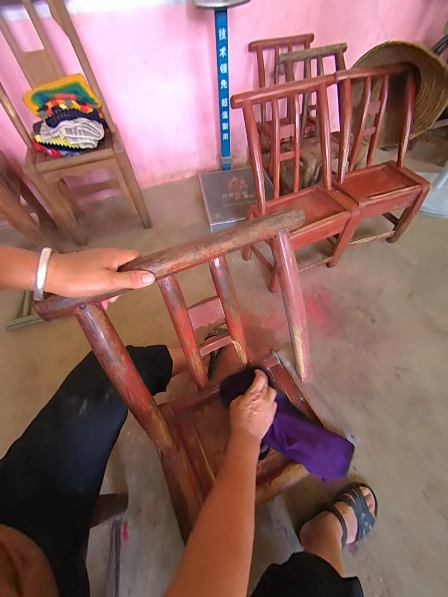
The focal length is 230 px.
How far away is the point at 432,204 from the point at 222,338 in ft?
5.16

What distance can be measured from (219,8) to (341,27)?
33.66 inches

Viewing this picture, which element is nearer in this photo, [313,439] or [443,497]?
[313,439]

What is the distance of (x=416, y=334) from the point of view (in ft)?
2.90

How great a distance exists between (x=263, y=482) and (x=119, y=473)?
51.5 cm

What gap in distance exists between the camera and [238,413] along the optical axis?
1.495 feet

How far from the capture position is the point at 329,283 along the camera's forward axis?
41.99 inches

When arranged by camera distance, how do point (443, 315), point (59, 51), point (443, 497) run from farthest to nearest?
point (59, 51) → point (443, 315) → point (443, 497)

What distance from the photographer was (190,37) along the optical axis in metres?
1.21

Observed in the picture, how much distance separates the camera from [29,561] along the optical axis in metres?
0.29

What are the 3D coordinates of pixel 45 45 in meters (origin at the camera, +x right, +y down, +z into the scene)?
(-0.822, -1.170, 1.063)

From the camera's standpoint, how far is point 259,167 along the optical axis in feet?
2.79

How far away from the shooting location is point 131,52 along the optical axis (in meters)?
1.20

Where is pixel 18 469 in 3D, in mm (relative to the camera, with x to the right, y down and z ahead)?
(-369, 307, 414)

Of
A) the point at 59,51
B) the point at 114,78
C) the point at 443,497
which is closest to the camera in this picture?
the point at 443,497

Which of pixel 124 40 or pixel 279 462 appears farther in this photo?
pixel 124 40

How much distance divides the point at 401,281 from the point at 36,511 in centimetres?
139.5

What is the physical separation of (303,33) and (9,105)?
158.9 centimetres

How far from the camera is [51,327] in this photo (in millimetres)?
1002

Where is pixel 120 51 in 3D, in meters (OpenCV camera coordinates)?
(-0.530, -1.270, 1.184)

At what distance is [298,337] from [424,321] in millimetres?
790

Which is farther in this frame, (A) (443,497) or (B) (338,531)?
(A) (443,497)

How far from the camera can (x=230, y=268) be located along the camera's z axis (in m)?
1.20
